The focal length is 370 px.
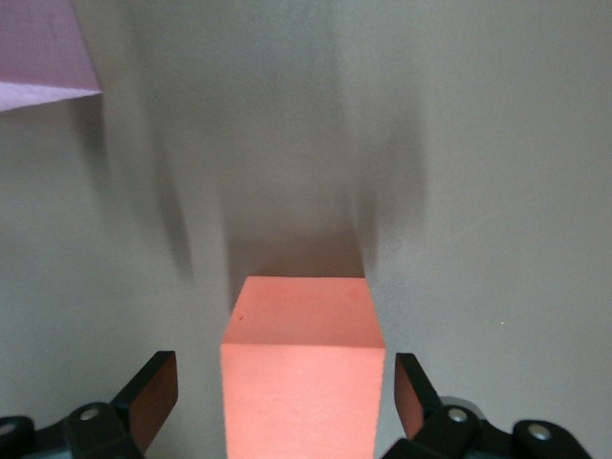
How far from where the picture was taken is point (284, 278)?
190 mm

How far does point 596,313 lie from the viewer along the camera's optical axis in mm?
197

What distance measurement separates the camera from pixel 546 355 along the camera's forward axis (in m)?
0.206

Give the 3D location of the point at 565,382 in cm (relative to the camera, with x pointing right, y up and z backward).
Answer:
(14.8, -8.6, -21.1)

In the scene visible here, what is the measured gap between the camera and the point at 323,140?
17.0 cm

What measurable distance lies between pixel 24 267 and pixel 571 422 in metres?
0.322

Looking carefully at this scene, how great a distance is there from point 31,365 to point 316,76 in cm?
22.4

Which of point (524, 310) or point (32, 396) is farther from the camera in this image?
point (32, 396)

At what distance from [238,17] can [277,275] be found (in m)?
0.119

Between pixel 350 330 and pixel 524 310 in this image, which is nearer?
pixel 350 330

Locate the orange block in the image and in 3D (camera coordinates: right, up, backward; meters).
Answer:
(301,373), at (-0.003, -0.053, -0.140)

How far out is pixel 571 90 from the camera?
0.531 feet

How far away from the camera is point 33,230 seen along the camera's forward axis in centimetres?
18.6

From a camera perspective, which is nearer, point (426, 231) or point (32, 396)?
point (426, 231)

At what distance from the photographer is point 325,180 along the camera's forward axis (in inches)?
6.93

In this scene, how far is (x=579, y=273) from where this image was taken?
0.190 m

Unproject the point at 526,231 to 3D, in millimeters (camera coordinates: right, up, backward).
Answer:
(108, 1, -183)

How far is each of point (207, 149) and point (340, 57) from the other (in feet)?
0.236
